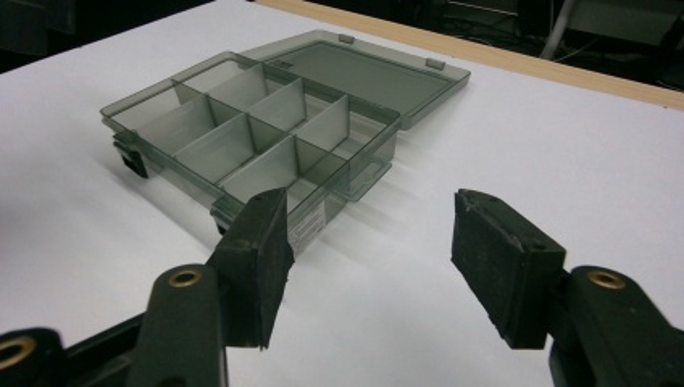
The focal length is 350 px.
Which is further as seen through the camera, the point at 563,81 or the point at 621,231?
the point at 563,81

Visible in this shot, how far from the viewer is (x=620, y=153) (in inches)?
10.85

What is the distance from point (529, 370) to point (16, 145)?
1.390ft

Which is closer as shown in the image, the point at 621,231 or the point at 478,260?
the point at 478,260

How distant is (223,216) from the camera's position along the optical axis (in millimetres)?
205

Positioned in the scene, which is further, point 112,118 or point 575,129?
point 575,129

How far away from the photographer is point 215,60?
0.331 metres

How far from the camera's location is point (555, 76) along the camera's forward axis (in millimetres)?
408

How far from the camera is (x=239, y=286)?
7.2cm

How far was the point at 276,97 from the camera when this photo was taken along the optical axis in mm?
282

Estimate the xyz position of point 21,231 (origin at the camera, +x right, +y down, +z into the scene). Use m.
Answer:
(-0.221, 0.027, 0.241)

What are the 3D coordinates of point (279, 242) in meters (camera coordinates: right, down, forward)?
(-0.016, 0.013, 0.090)

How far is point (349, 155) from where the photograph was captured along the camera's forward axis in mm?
285

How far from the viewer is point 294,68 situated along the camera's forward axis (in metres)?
0.390

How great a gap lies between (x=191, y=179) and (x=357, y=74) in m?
0.226

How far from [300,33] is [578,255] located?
40.5cm

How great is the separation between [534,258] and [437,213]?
174mm
